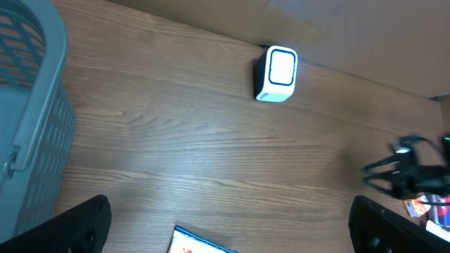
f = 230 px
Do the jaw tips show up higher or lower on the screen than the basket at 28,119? lower
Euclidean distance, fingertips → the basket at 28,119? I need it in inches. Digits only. 8.0
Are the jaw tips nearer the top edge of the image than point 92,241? yes
